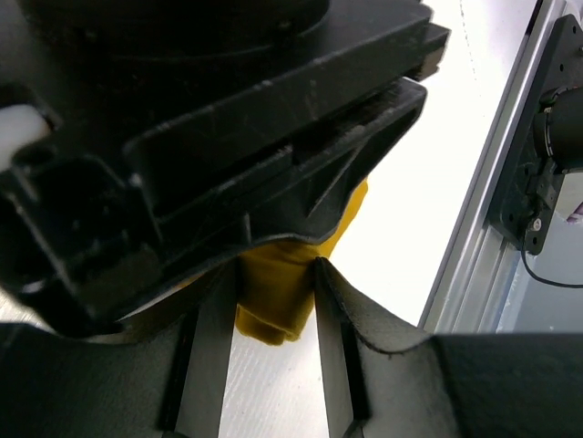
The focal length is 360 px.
<question>Does the surface at (241, 239) sit beyond the 50 mm mark from the camera?
(A) No (B) Yes</question>
<answer>(B)</answer>
<question>which of the surface at (299, 324) and the surface at (303, 64) does the camera see from farther away
(A) the surface at (303, 64) (B) the surface at (299, 324)</question>
<answer>(B)</answer>
<question>Is the surface at (474, 285) or is the surface at (276, 308) the farther one from the camera?
(A) the surface at (474, 285) (B) the surface at (276, 308)</question>
<answer>(A)</answer>
<question>Need depth of the surface at (429, 131) from the camera.
(A) 1078 mm (B) 109 mm (C) 234 mm (D) 502 mm</question>
<answer>(C)</answer>
<question>Looking at this photo, what's the depth of the surface at (272, 286)?
(A) 141 mm (B) 88 mm</question>
<answer>(A)</answer>
